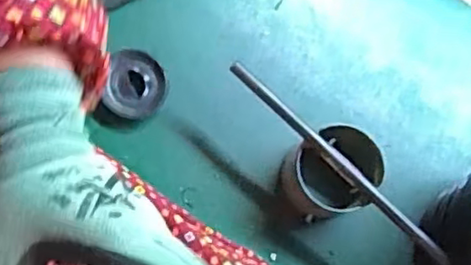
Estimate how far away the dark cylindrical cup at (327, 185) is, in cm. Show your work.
Opposite edges: (278, 174), (384, 174)
Actual span ≈ 9.3 cm
Apparent span = 384 - 278 = 106 px
Focal length ≈ 620 px
Distance = focal length · actual span / apparent span = 620 · 9.3 / 106 = 54.4 cm
